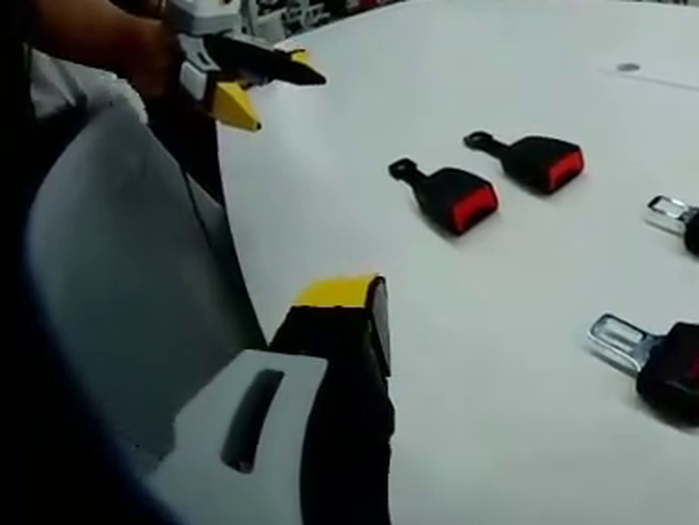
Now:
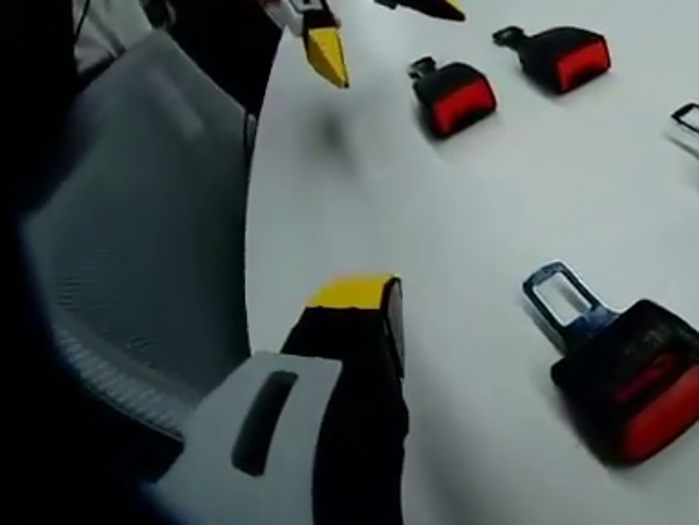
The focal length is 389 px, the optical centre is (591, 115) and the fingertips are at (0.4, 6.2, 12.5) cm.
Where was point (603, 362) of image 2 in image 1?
[671, 362]
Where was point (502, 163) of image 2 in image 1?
[516, 251]
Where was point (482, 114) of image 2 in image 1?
[486, 213]
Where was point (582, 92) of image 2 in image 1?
[566, 191]
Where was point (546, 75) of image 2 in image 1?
[531, 178]
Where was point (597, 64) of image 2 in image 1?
[575, 168]
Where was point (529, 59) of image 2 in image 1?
[511, 164]
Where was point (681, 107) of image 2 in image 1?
[652, 198]
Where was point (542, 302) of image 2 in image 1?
[607, 340]
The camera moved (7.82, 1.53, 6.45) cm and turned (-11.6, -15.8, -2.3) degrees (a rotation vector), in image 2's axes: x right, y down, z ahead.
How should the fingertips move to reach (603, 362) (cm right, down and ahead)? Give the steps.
In image 1: (671, 362)
Lens distortion: too large to triangulate
Depth ~ 10.3 cm
Right of the camera ~ 0.4 cm
Down from the camera ~ 7.7 cm
From the fingertips = (right, down, depth) - fingertips = (0.4, 7.7, 10.3) - (0.4, 6.2, 12.5) = (0.0, 1.5, -2.2) cm
Would closing now pinch that exact spot? maybe
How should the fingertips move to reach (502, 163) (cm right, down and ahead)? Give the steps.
In image 1: (516, 251)
Lens distortion: small
Without the rotation = (516, 251) rotated by (11.6, 15.8, 2.3) degrees = (622, 165)
Parallax in x = 622 - 502 = 120 px
Pixels from centre = 622 - 591 = 31 px
Depth = (focal length * move right - pixels from centre * move ahead) / parallax = (389 * 7.82 - 31 * 6.45) / 120 = (3041.98 - 199.95) / 120 = 2842.03 / 120 = 23.7 cm
Right of the camera ~ -5.6 cm
Down from the camera ~ 3.0 cm
From the fingertips = (right, down, depth) - fingertips = (-5.6, 3.0, 23.7) - (0.4, 6.2, 12.5) = (-6.0, -3.2, 11.2) cm
Would closing now pinch that exact spot? no
